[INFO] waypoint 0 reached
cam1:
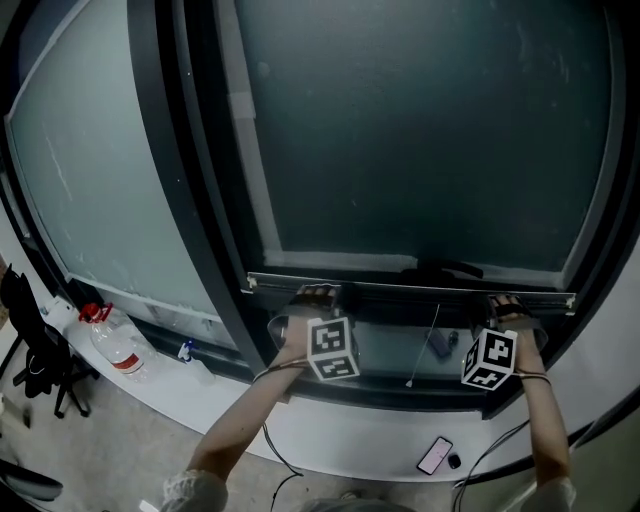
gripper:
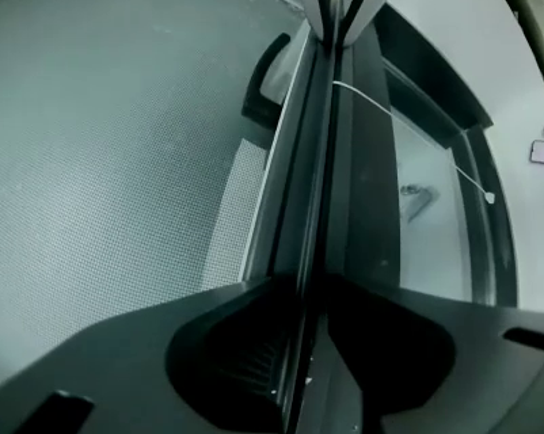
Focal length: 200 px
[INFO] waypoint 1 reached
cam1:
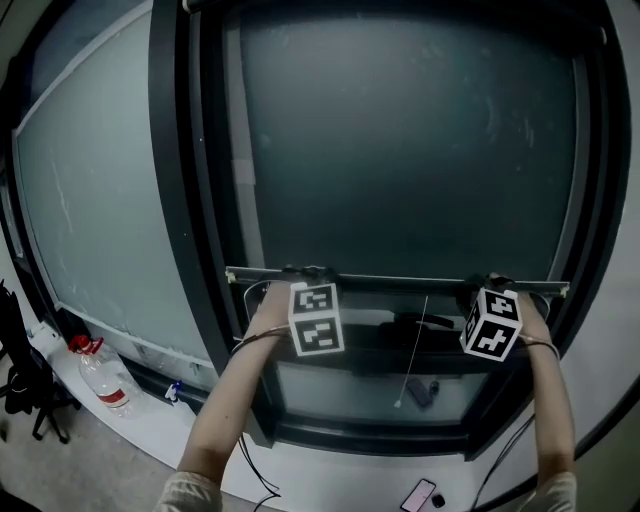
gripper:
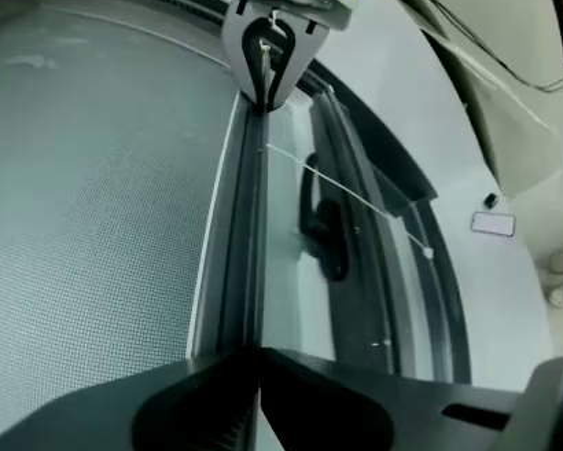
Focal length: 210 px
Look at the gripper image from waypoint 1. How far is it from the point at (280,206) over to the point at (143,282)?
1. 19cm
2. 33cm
1
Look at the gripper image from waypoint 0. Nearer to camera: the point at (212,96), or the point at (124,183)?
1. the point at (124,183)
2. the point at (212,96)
1
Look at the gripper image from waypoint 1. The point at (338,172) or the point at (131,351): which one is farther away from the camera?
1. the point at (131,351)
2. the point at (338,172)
2
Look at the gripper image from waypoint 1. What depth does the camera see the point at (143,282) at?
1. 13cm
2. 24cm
1
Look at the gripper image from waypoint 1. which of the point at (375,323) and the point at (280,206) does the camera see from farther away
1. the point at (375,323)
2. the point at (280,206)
2
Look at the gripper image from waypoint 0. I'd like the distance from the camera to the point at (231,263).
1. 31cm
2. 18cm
2
